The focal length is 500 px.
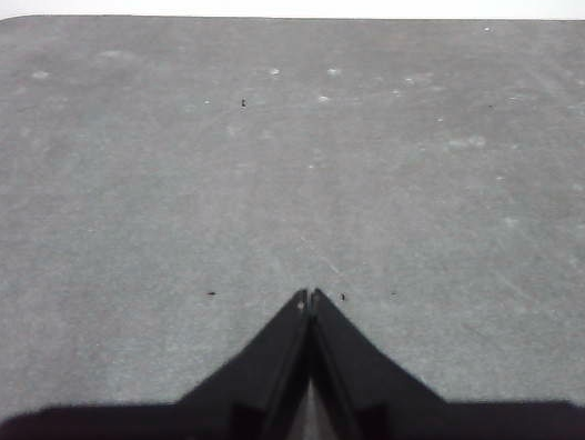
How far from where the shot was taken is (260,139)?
1.364ft

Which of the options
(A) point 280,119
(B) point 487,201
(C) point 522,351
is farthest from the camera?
(A) point 280,119

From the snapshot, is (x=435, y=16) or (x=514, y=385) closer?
(x=514, y=385)

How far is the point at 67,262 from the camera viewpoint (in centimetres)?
29.6

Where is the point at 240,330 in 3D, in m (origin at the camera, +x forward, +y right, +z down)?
(0.257, -0.026, 0.056)

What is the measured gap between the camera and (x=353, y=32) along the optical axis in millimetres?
638

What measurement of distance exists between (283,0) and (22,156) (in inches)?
16.60

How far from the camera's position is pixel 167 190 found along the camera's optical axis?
0.355 m

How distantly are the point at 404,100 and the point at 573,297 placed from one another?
0.261 m

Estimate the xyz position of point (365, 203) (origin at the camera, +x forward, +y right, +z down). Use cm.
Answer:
(34.4, 5.0, -1.1)

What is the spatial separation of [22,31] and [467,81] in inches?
20.96

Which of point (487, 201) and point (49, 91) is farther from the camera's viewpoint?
point (49, 91)

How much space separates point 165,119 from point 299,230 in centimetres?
19.2

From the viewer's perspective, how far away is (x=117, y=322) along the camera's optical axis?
10.28 inches

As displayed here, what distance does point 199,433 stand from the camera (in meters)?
0.055

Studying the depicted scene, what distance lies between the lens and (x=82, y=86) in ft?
1.624

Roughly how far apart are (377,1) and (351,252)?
1.615 ft

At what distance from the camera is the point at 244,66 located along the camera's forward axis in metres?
0.543

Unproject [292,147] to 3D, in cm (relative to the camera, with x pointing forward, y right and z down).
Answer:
(40.6, 0.0, -5.9)

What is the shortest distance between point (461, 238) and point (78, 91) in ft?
1.240

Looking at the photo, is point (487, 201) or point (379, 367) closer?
point (379, 367)

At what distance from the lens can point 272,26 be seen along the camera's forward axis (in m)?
0.655

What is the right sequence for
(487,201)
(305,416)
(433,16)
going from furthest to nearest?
(433,16) → (487,201) → (305,416)
